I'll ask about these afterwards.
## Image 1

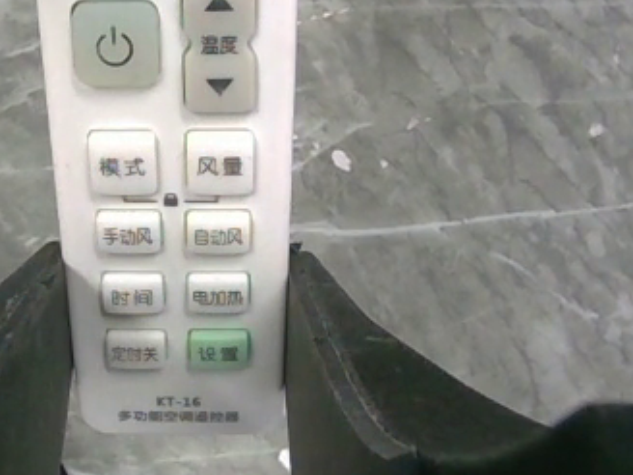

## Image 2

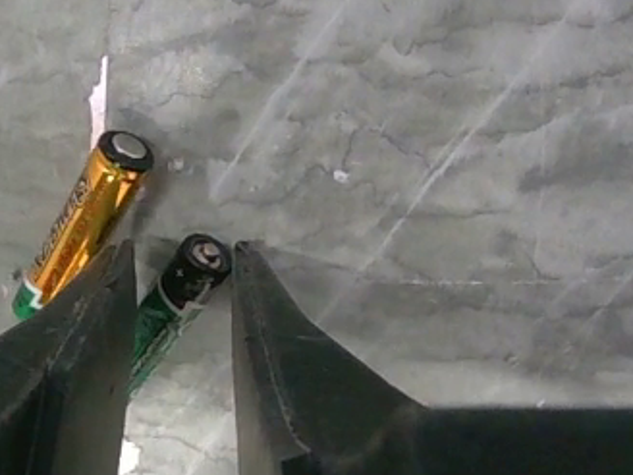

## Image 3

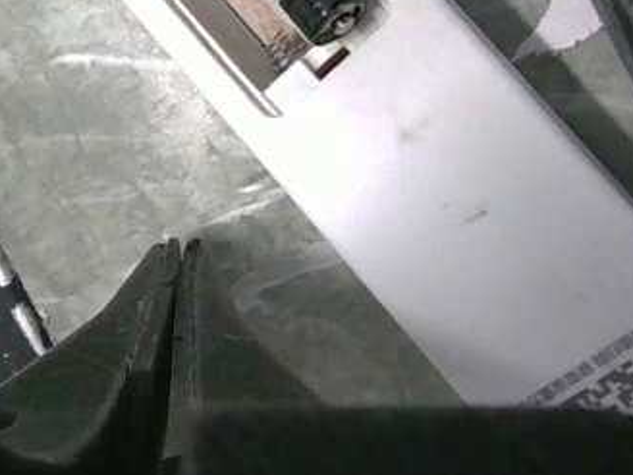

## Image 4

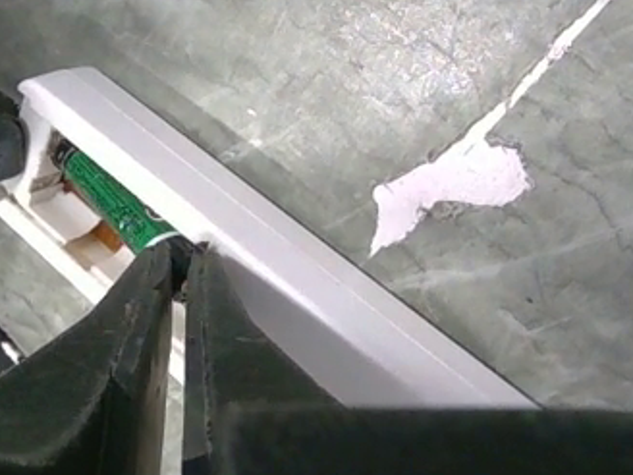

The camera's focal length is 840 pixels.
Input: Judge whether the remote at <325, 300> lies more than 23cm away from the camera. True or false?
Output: false
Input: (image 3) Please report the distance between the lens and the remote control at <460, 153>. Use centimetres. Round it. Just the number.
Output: 12
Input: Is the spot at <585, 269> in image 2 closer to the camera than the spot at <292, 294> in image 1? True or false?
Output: false
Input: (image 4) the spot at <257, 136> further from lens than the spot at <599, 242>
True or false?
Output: true
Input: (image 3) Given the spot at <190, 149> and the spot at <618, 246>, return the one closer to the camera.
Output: spot at <618, 246>
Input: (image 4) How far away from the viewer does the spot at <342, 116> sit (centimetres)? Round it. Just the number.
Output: 15
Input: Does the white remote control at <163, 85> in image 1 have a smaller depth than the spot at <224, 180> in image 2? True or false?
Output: true
